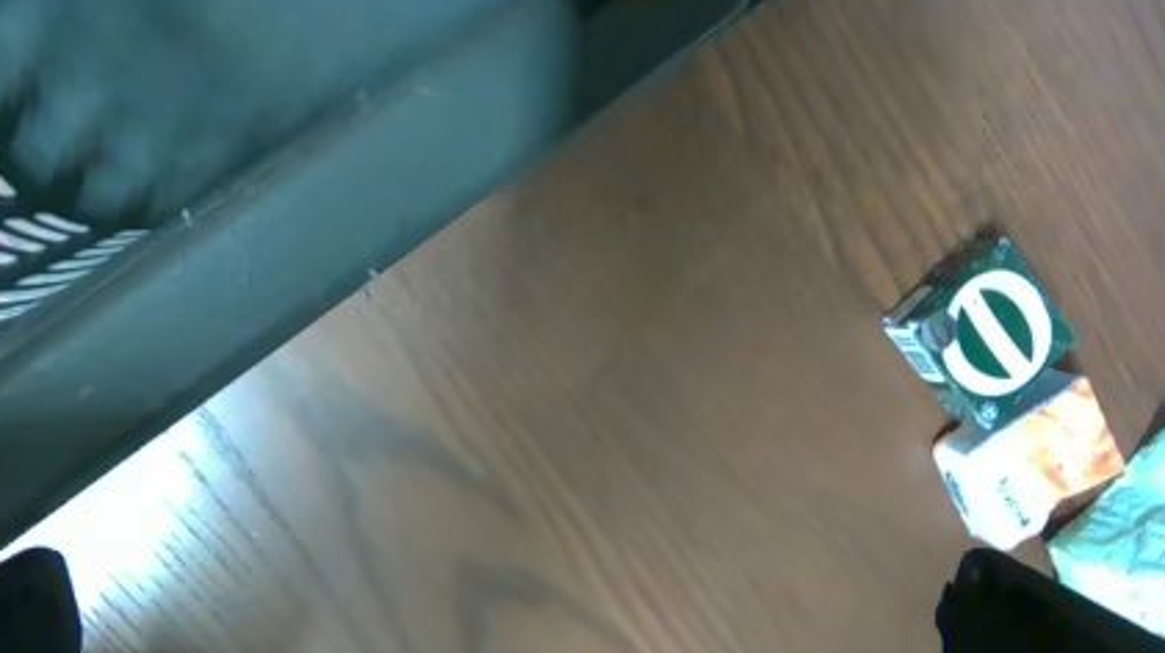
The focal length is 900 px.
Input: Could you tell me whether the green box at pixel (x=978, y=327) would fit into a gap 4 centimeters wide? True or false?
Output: false
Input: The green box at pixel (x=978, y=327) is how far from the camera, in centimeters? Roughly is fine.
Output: 40 centimeters
